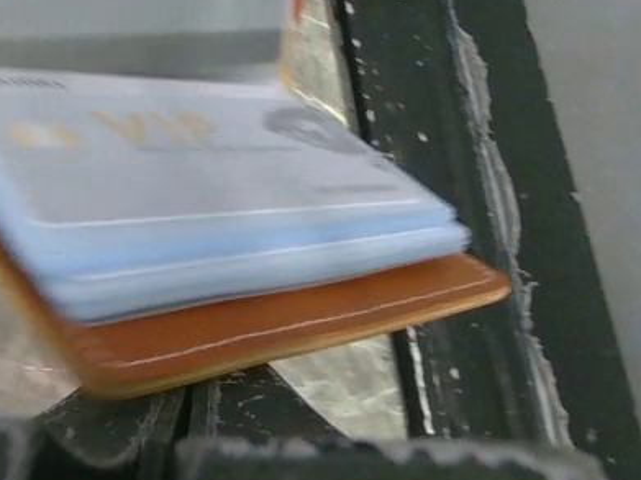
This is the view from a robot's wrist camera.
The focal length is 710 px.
Of the surface at (30, 164) and the surface at (56, 38), the camera is closer to the surface at (30, 164).
Of the surface at (586, 128) and the surface at (56, 153), the camera is closer to the surface at (56, 153).
Of the surface at (499, 144) and the surface at (358, 285), the camera is closer to the surface at (358, 285).
Looking through the camera, the surface at (13, 361) is about 264 millimeters away.
In the real scene, the surface at (30, 164) and the surface at (13, 361) are separated by 185 millimeters, point to point.
Measured point to point, the surface at (499, 144) and the surface at (586, 128) are 63 millimeters apart.
